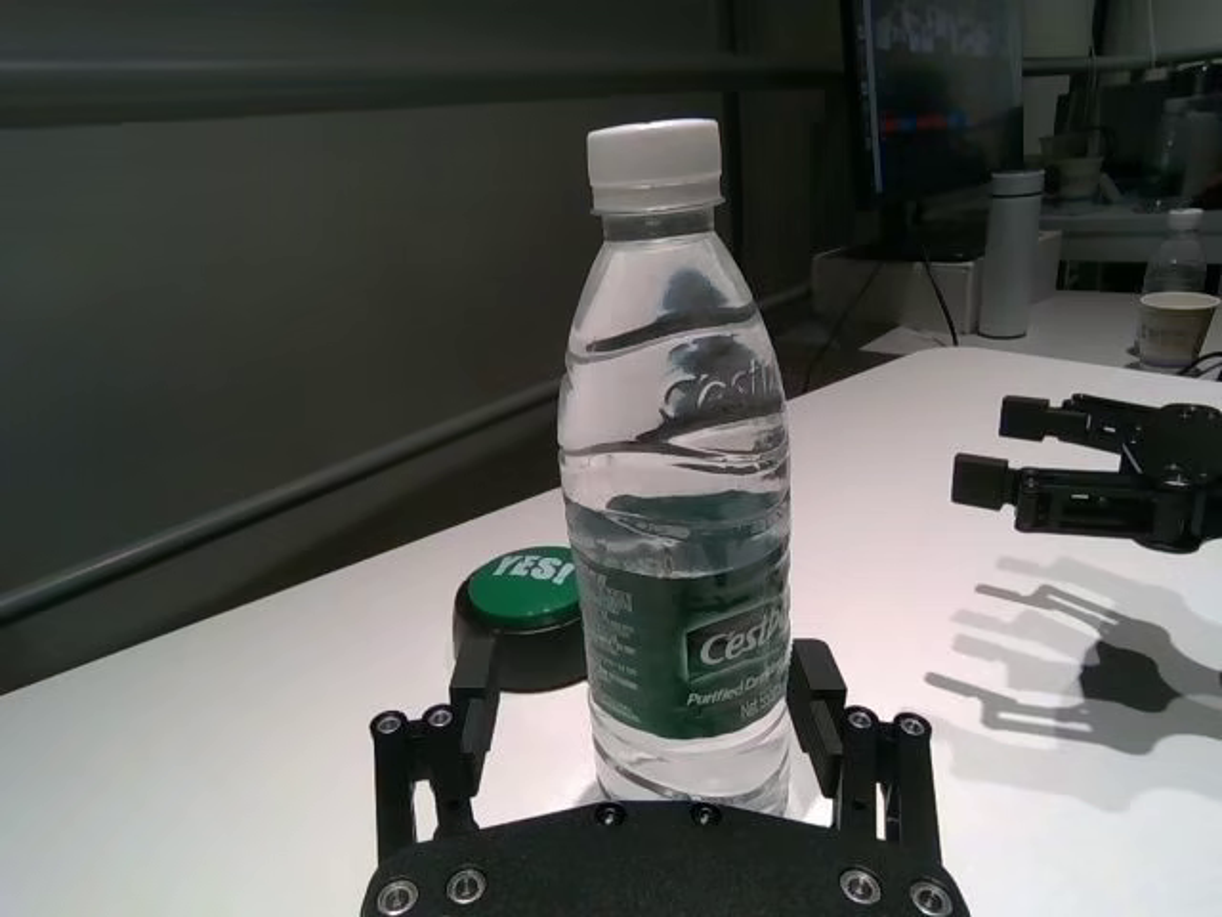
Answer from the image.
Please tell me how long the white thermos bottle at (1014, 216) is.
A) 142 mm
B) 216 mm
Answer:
B)
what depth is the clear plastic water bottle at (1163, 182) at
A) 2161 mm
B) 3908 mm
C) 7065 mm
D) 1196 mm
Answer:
D)
